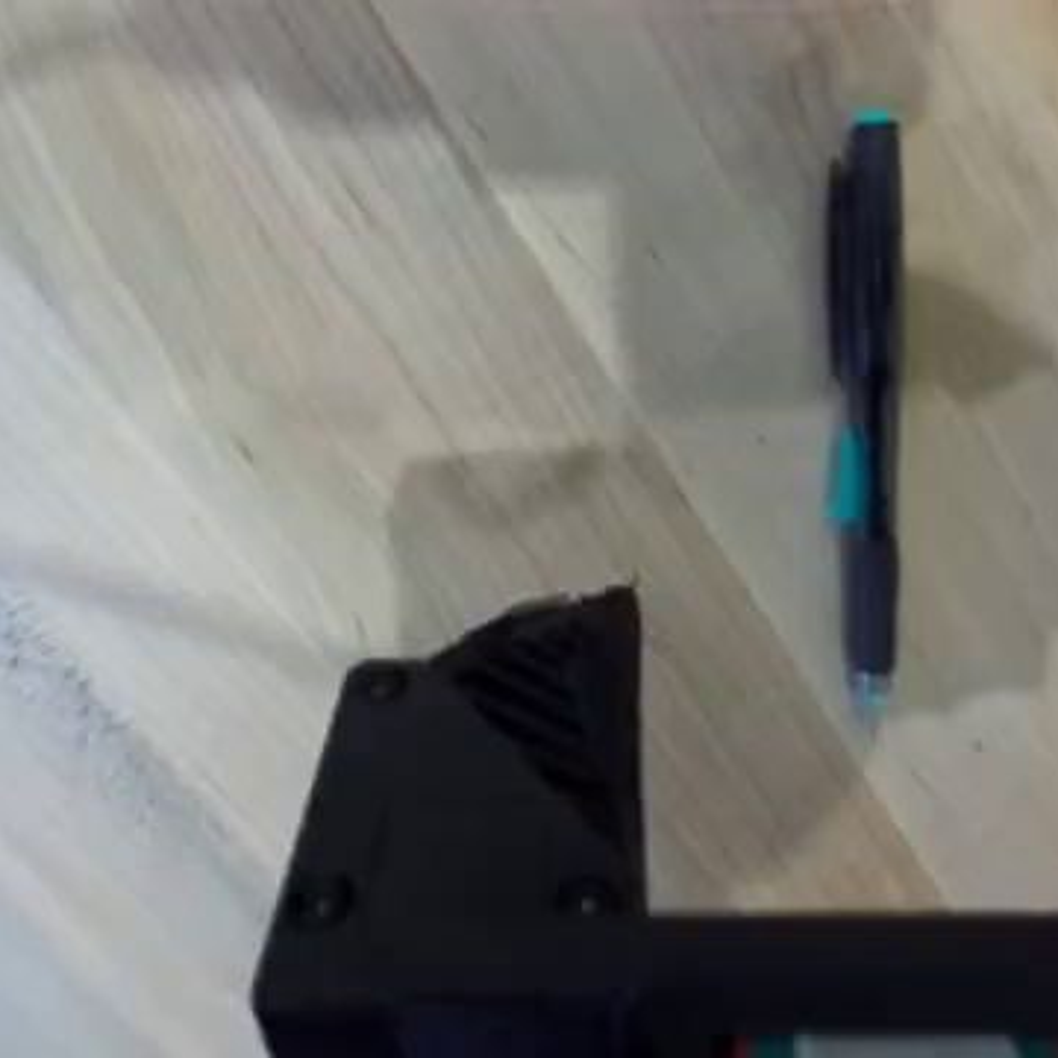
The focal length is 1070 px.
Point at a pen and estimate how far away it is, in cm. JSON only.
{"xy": [865, 174], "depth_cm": 23.0}
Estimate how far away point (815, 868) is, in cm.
28.9
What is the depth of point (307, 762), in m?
0.26
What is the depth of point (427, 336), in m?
0.24
